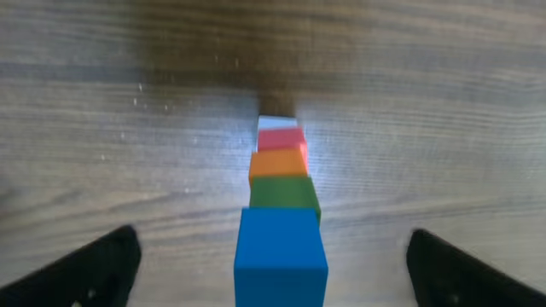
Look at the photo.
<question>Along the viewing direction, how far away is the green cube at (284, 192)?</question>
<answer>around 11.2 cm</answer>
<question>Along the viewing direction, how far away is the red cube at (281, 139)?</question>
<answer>around 15.1 cm</answer>
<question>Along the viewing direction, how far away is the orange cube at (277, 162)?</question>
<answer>around 13.1 cm</answer>
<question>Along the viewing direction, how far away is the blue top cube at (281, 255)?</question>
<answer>around 7.7 cm</answer>
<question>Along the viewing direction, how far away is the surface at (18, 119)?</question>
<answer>around 18.9 cm</answer>
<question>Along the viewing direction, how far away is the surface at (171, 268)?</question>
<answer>around 24.4 cm</answer>
